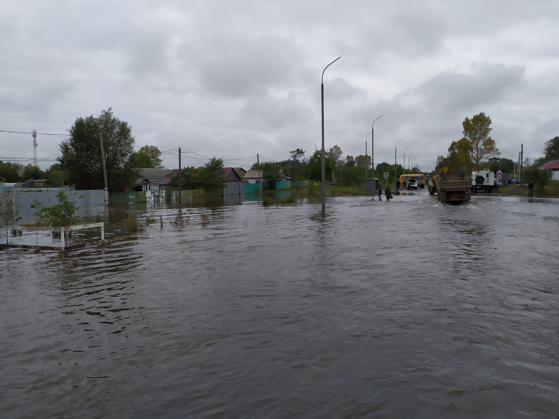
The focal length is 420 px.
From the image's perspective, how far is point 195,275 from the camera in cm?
942

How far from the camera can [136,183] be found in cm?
7425

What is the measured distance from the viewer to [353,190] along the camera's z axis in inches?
2709

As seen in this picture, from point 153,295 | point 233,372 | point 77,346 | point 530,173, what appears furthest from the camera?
point 530,173

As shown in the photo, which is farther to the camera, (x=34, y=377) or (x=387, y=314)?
(x=387, y=314)

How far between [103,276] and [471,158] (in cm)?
6364

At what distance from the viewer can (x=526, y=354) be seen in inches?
191

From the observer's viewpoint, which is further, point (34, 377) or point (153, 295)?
point (153, 295)

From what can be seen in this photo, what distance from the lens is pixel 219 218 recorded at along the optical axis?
1013 inches

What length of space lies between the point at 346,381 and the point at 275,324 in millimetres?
1885

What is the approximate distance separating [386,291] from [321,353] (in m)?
3.05

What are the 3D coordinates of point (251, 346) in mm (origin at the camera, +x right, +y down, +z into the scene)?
(-351, 1741, 5285)

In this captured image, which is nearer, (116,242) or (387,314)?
(387,314)

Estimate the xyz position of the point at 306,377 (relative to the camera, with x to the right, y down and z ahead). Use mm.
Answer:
(288, 1776, 4398)

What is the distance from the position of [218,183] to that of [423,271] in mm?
59830

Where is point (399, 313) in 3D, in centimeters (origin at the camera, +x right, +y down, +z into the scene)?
(183, 159, 638)

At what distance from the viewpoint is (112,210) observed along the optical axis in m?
35.4

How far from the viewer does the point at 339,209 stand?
30906 millimetres

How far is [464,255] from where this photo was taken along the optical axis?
1116 centimetres

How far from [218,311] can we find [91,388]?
263cm

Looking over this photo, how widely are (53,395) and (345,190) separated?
228 feet

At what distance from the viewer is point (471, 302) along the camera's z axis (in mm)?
6898

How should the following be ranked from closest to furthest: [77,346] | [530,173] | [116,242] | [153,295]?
[77,346]
[153,295]
[116,242]
[530,173]
